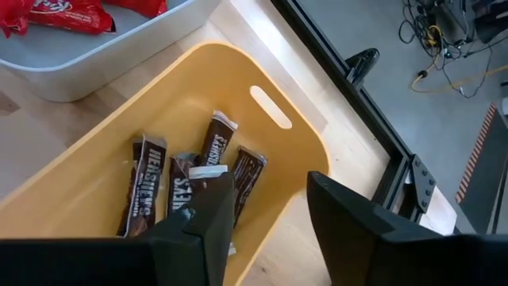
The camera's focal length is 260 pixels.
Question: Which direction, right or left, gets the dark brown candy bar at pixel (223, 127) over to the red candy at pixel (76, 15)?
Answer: left

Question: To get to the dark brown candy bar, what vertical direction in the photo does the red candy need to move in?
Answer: down

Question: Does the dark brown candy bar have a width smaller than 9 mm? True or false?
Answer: false

